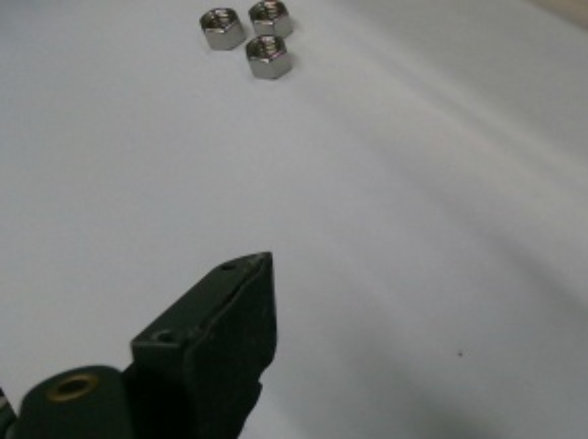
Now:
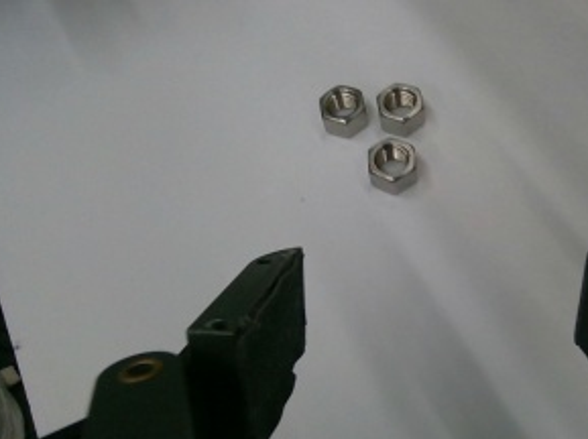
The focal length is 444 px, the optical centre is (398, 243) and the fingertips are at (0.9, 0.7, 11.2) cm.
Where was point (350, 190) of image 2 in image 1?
[236, 83]
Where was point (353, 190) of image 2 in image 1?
[238, 83]
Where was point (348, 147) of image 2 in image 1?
[230, 56]
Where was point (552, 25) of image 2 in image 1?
out of view
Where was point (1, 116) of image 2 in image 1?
out of view
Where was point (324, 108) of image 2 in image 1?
[205, 26]
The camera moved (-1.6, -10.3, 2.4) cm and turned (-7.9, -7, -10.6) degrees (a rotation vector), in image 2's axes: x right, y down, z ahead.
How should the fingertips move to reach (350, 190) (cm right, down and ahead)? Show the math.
In image 1: (236, 83)
Lens distortion: small
With the camera's turn undone = (236, 83) rotated by (7.9, 7, 10.6) degrees = (325, -7)
Disparity in y = -7 - 190 = -197 px
Pixels from centre = -7 - 243 = -250 px
Depth = (focal length * move down - pixels from centre * move ahead) / disparity = (444 * (-10.3) - (-250) * 2.4) / (-197) = (-4573.2 - (-600)) / (-197) = -3973.2 / (-197) = 20.2 cm
Right of the camera = (x - centre x) * depth / focal length = (350 - 398) * 20.2 / 444 = -2.2 cm
Down from the camera = (y - centre y) * depth / focal length = (190 - 243) * 20.2 / 444 = -2.4 cm
Offset = (right, down, depth) - fingertips = (-2.2, -2.4, 20.2) - (0.9, 0.7, 11.2) = (-3.1, -3.1, 9.0) cm
Between the fingers? no
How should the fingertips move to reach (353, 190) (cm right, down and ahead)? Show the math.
In image 1: (238, 83)
Lens distortion: small
With the camera's turn undone = (238, 83) rotated by (7.9, 7, 10.6) degrees = (327, -7)
Disparity in y = -7 - 190 = -197 px
Pixels from centre = -7 - 243 = -250 px
Depth = (focal length * move down - pixels from centre * move ahead) / disparity = (444 * (-10.3) - (-250) * 2.4) / (-197) = (-4573.2 - (-600)) / (-197) = -3973.2 / (-197) = 20.2 cm
Right of the camera = (x - centre x) * depth / focal length = (353 - 398) * 20.2 / 444 = -2.0 cm
Down from the camera = (y - centre y) * depth / focal length = (190 - 243) * 20.2 / 444 = -2.4 cm
Offset = (right, down, depth) - fingertips = (-2.0, -2.4, 20.2) - (0.9, 0.7, 11.2) = (-2.9, -3.1, 9.0) cm
Between the fingers? no
